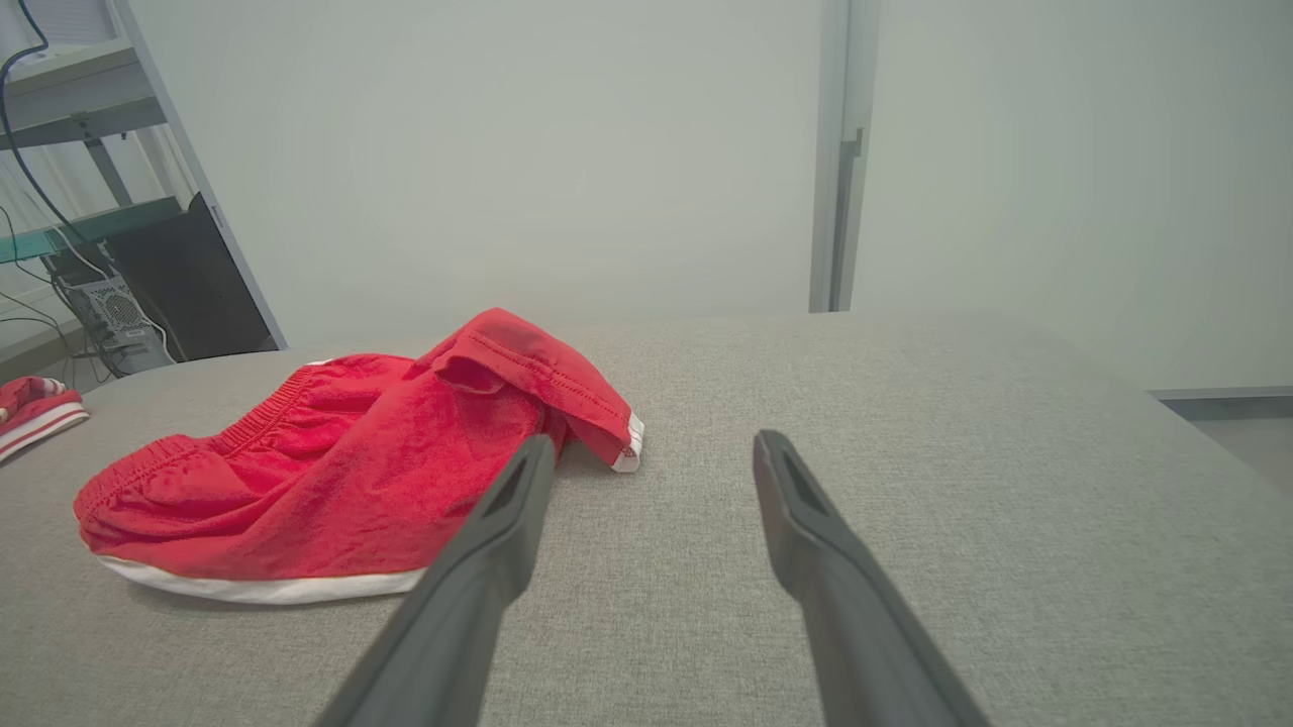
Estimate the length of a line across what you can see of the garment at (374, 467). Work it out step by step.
Actual size ≈ 23.8 cm
Opposite edges: (147, 583), (586, 361)
Apparent size = sqrt((586 - 147)^2 + (583 - 361)^2) = 492 px
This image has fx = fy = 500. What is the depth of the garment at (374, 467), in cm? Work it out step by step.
Depth = focal length * actual size / apparent size = 500 * 23.8 / 492 = 24.2 cm
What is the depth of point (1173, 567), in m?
0.21
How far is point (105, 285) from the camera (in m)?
1.04
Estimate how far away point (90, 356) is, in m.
1.14
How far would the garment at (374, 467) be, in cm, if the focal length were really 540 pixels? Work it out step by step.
Depth = focal length * actual size / apparent size = 540 * 23.8 / 492 = 26.1 cm
